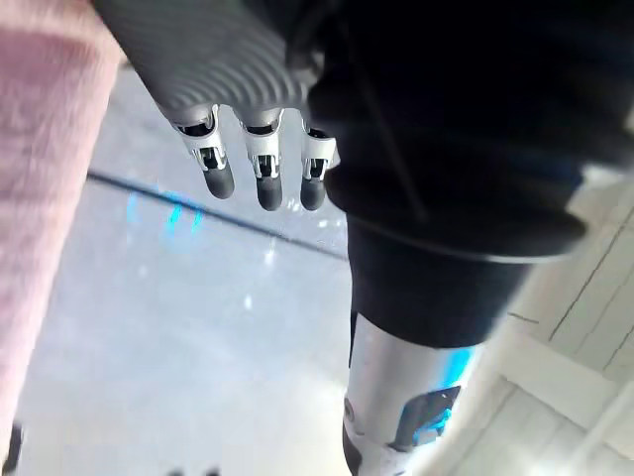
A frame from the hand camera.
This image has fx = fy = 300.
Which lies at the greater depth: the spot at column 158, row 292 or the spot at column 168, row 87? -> the spot at column 158, row 292
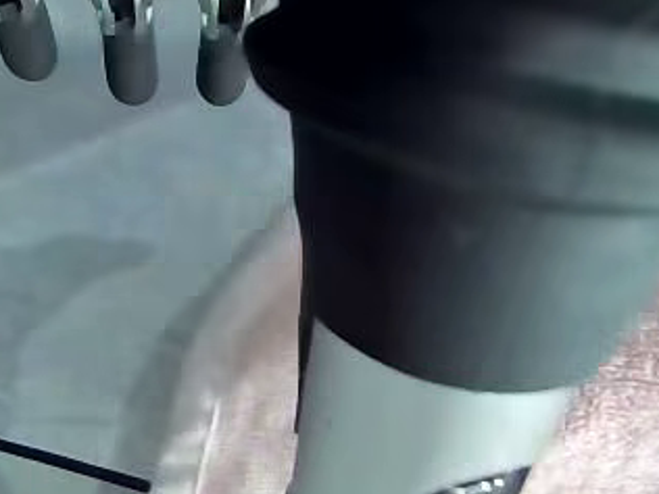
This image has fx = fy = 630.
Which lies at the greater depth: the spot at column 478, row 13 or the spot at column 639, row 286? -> the spot at column 639, row 286
